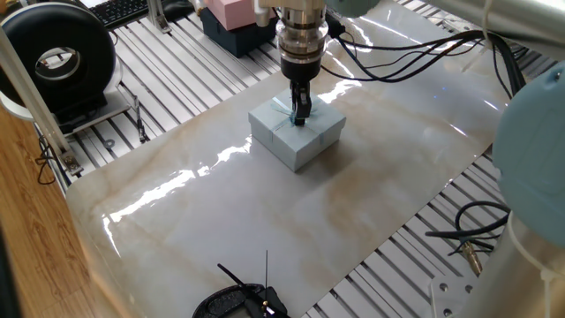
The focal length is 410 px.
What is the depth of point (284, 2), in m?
0.65
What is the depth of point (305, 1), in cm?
62.9
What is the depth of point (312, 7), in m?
0.64
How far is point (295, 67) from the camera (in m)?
0.73
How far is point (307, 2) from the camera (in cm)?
63.0
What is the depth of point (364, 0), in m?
0.53
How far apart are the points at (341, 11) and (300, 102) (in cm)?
24.2
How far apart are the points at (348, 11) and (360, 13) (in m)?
0.02
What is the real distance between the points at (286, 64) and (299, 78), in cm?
3.4
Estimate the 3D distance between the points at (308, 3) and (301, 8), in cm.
1.4
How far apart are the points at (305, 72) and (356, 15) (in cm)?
20.7
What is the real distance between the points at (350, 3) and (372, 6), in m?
0.04
